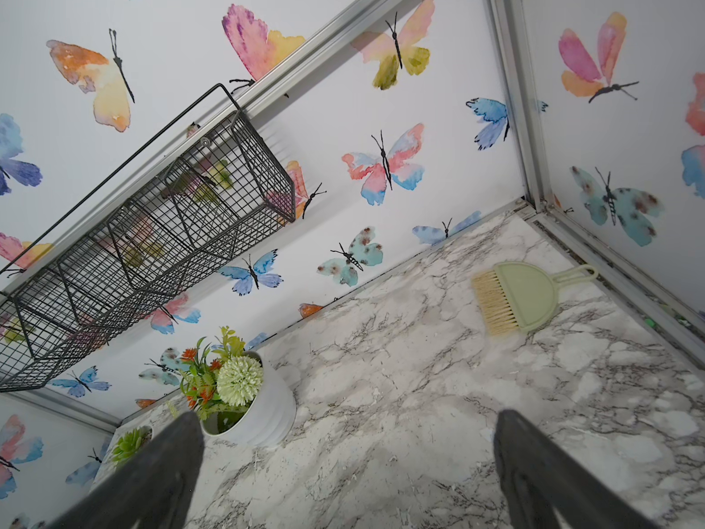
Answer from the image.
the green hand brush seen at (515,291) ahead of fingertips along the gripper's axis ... 12.8 inches
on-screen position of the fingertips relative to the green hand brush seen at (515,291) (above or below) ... below
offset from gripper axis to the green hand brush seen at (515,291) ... right 10.3 inches, down 6.1 inches
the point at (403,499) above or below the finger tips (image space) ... below
